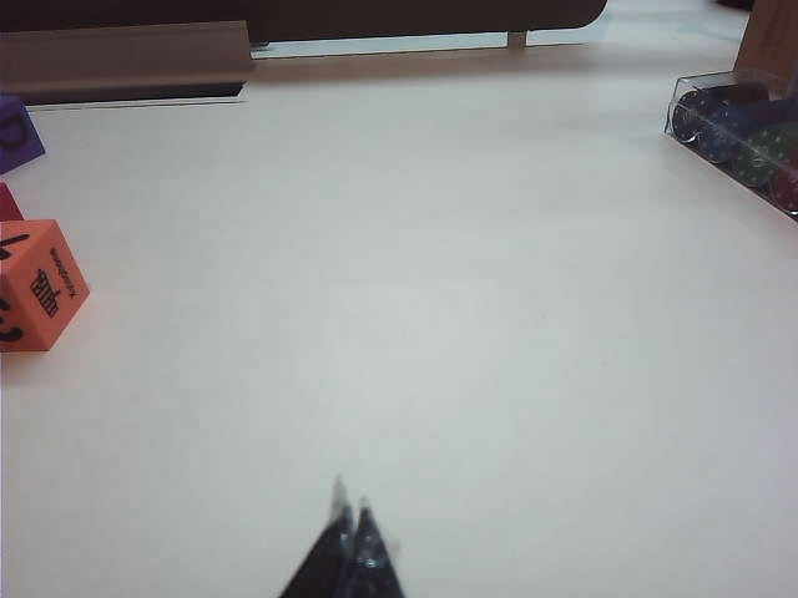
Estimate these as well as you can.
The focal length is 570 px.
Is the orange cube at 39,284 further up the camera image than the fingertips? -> Yes.
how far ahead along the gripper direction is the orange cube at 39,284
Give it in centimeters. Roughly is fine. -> 19cm forward.
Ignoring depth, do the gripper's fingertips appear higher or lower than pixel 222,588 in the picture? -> In the picture, the gripper's fingertips appear higher than pixel 222,588.
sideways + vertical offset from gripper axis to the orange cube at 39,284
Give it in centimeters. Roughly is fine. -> Go 19cm to the left and 7cm down.
